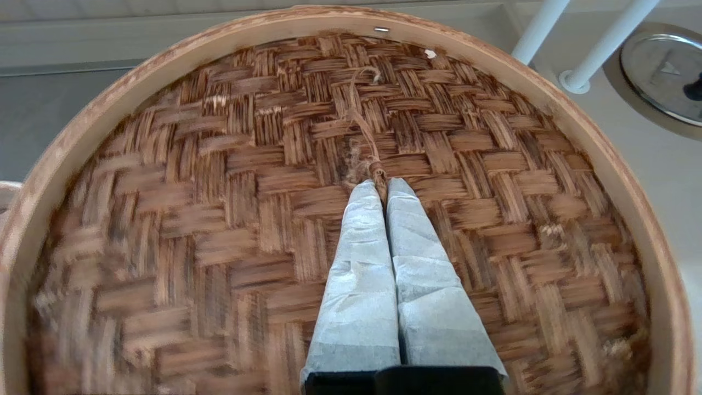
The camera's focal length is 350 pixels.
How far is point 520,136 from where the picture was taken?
~19.1 centimeters
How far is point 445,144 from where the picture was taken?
~18.6 centimeters
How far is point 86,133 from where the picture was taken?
~16.0 centimeters
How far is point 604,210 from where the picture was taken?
~17.3 centimeters
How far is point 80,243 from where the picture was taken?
~14.8 centimeters
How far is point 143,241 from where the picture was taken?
~15.1 centimeters
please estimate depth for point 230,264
~14.9 centimeters
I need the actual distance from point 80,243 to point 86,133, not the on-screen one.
~5.1 centimeters
